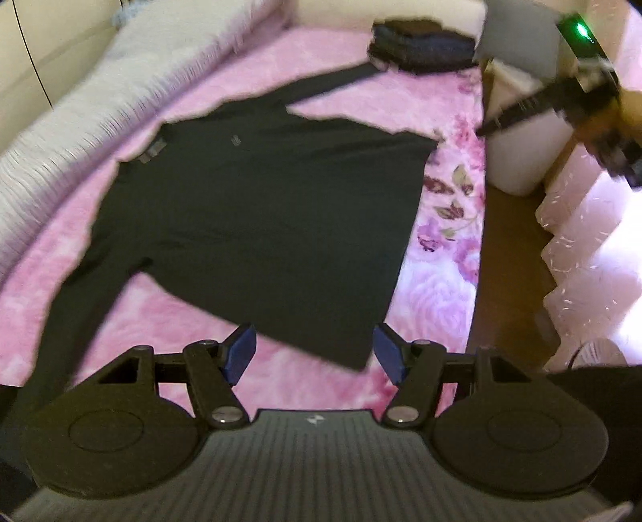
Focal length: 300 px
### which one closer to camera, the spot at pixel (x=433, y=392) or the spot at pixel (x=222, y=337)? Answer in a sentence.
In the comparison between the spot at pixel (x=433, y=392) and the spot at pixel (x=222, y=337), the closer to the camera is the spot at pixel (x=433, y=392).

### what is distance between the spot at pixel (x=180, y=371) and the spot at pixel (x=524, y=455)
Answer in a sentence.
The actual distance between the spot at pixel (x=180, y=371) and the spot at pixel (x=524, y=455) is close to 0.093 m.

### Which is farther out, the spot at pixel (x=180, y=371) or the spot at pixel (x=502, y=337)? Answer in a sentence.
In this photo, of the spot at pixel (x=180, y=371) and the spot at pixel (x=502, y=337), the more distant one is the spot at pixel (x=502, y=337).

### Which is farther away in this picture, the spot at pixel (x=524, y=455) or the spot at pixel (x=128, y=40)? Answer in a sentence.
Of the spot at pixel (x=524, y=455) and the spot at pixel (x=128, y=40), the one sitting further away is the spot at pixel (x=128, y=40).

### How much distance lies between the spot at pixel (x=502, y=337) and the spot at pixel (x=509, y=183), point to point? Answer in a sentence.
The 3D distance between the spot at pixel (x=502, y=337) and the spot at pixel (x=509, y=183) comes to 0.690 m.

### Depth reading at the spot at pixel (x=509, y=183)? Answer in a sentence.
Looking through the camera, the spot at pixel (x=509, y=183) is about 1.062 m away.

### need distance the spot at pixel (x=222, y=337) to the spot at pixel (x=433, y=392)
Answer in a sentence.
Measured in 3D, the distance from the spot at pixel (x=222, y=337) to the spot at pixel (x=433, y=392) is 0.311 m.

